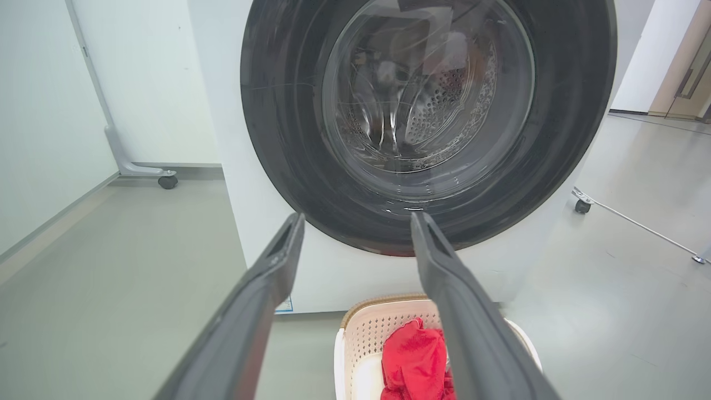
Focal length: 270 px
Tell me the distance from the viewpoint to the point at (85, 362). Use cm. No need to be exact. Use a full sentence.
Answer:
The depth of the point at (85, 362) is 50 cm.
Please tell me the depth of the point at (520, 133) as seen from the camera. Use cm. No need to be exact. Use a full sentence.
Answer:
The distance from the camera to the point at (520, 133) comes out to 40 cm.
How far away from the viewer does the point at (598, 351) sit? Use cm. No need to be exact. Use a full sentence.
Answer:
The distance between the lens and the point at (598, 351) is 60 cm.
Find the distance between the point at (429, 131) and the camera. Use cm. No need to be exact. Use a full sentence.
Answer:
Seen from the camera, the point at (429, 131) lies at a depth of 43 cm.
